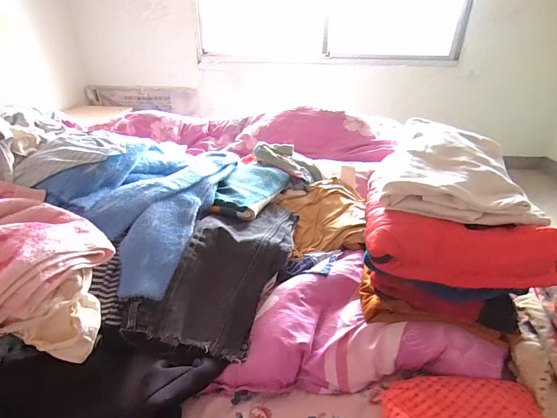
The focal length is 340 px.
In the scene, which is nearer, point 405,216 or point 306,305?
point 405,216

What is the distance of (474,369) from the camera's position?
49.5cm

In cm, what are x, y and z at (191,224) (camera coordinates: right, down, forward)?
(-16.4, 2.9, 63.8)

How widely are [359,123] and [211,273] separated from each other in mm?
950

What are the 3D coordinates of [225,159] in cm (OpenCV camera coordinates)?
(-14.1, -13.3, 89.4)

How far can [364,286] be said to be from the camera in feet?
1.962

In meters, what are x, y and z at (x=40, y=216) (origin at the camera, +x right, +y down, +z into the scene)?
(-0.363, 0.011, 0.514)

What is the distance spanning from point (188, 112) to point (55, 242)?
8.049ft

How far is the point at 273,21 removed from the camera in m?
2.459

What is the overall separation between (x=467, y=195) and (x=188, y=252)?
0.442m

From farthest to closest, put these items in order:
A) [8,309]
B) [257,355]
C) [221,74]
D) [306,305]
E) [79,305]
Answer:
[221,74] → [306,305] → [257,355] → [79,305] → [8,309]

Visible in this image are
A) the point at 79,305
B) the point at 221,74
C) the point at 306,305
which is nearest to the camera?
the point at 79,305

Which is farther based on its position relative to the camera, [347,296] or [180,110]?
[180,110]

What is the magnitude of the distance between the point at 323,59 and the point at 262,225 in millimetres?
2217

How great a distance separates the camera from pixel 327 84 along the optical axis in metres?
2.725

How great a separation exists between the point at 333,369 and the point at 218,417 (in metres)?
0.183

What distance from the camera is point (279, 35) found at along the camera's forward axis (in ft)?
8.264

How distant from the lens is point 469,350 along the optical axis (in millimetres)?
492

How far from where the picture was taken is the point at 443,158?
512mm

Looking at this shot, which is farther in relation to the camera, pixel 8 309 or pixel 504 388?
pixel 504 388

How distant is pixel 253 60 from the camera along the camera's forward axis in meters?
2.592

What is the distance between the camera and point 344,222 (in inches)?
30.52

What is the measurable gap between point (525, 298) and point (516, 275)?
18.6 centimetres
